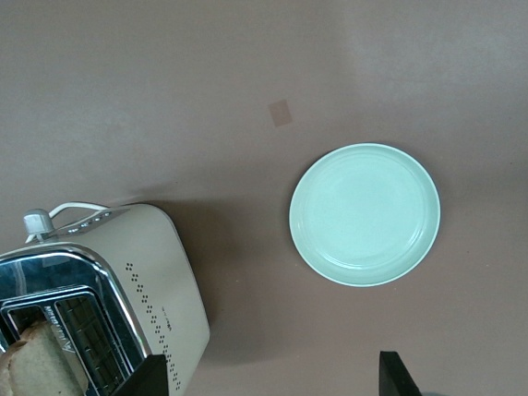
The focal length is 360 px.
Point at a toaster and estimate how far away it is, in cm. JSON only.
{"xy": [157, 277], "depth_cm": 42.2}
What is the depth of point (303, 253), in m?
0.498
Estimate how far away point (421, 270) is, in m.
0.522
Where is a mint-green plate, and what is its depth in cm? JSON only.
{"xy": [364, 215], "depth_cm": 49.3}
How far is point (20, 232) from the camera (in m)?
0.530
